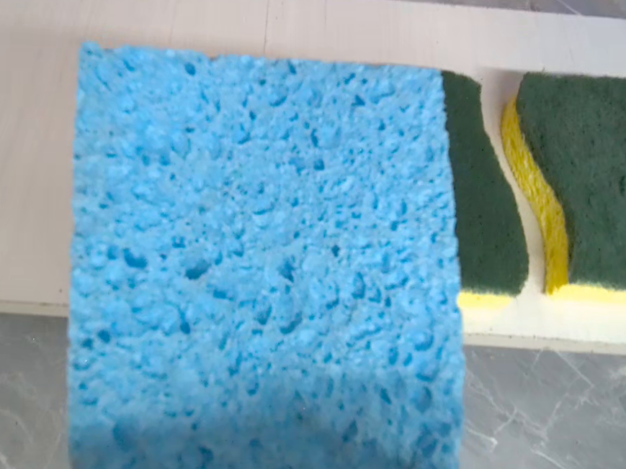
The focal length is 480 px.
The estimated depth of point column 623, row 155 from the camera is 0.251m.
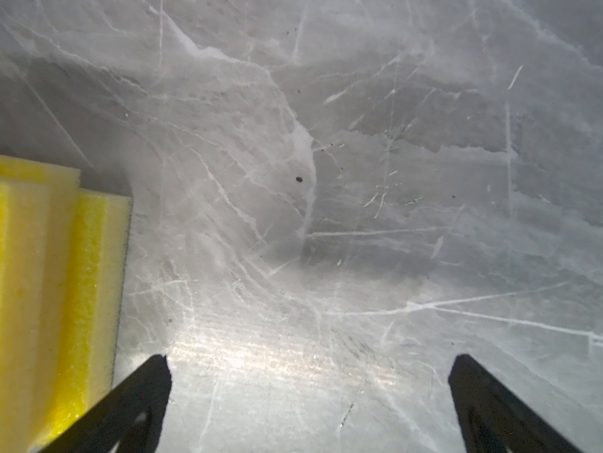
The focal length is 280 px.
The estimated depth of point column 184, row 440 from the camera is 0.161m.
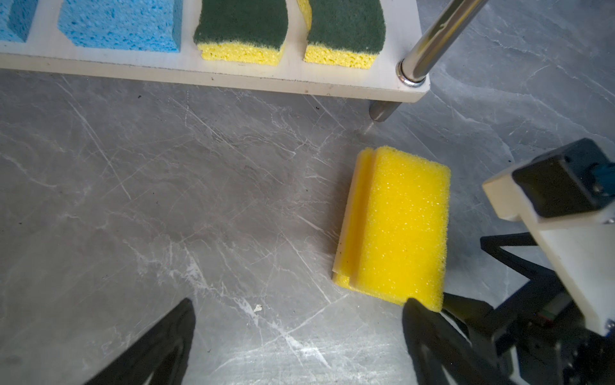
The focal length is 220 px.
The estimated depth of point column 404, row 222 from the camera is 0.176m.
